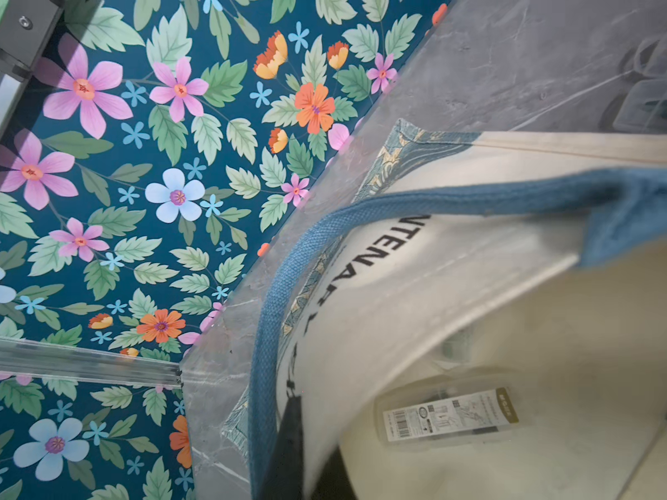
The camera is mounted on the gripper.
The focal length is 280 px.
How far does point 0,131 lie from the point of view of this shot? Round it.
29 cm
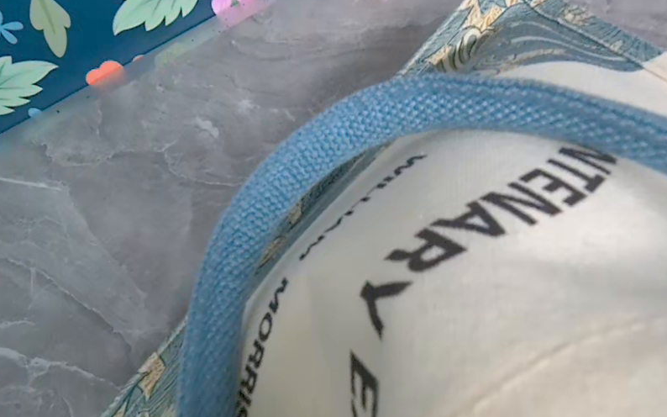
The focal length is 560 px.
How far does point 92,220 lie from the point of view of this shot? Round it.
44 cm
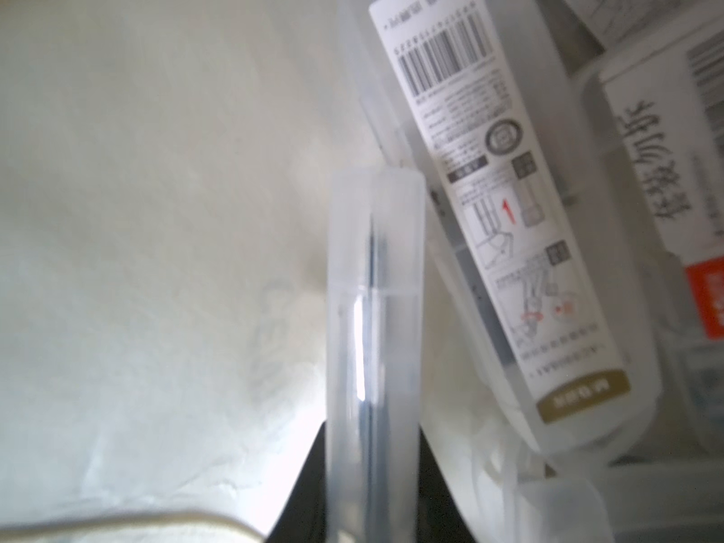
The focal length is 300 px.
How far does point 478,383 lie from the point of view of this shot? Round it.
12 cm
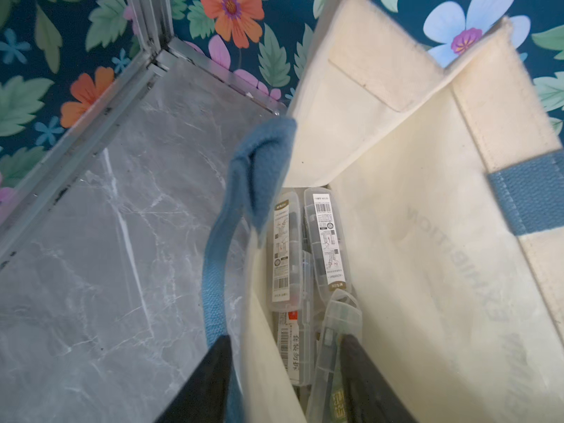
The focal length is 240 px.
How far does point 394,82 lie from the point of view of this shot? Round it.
12 cm
